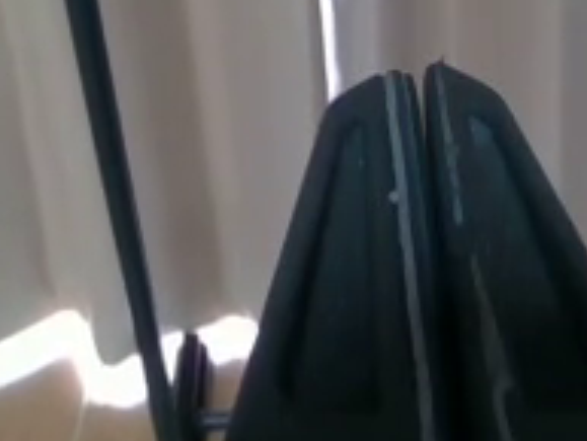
Question: How far off is pixel (104, 62) from whoever took this picture?
a: 740 mm
b: 382 mm
Answer: a: 740 mm

Question: Pixel (162, 211) from pixel (199, 317), distance?
a: 361 mm
b: 238 mm
c: 157 mm
Answer: c: 157 mm

Question: What's the range from the camera to pixel (56, 168)?
a: 2101 mm
b: 1062 mm
c: 537 mm
d: 4155 mm
Answer: b: 1062 mm

Question: need distance pixel (232, 326) to pixel (281, 104)
a: 479 mm
b: 728 mm
c: 316 mm
Answer: c: 316 mm

Question: In this photo, does pixel (162, 211) lie less than 700 mm from the point the shot was taken from?
a: No
b: Yes
Answer: a: No

Question: How far do you reckon pixel (101, 138) is from pixel (56, 168)?
a: 162 mm
b: 86 mm
c: 305 mm
Answer: c: 305 mm

